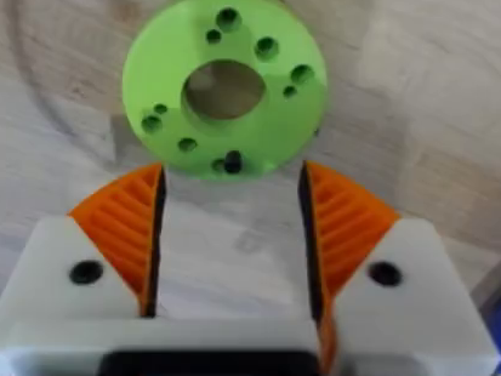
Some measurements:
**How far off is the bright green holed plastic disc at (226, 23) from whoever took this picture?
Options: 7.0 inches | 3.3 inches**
7.0 inches

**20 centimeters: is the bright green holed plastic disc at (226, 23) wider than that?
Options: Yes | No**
No

